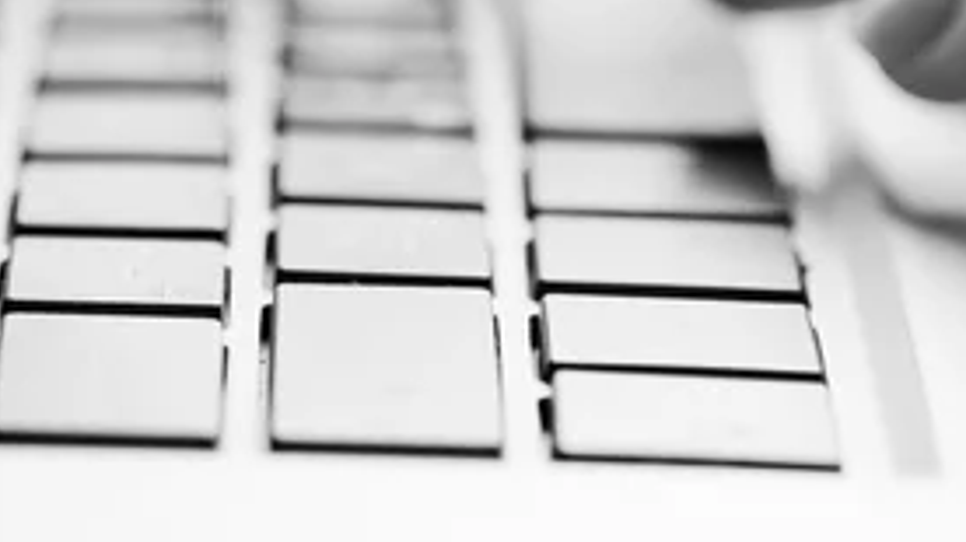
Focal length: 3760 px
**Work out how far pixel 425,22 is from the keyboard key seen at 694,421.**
6.0 cm

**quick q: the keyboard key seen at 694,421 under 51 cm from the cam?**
yep

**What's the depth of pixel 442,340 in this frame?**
23.5 cm

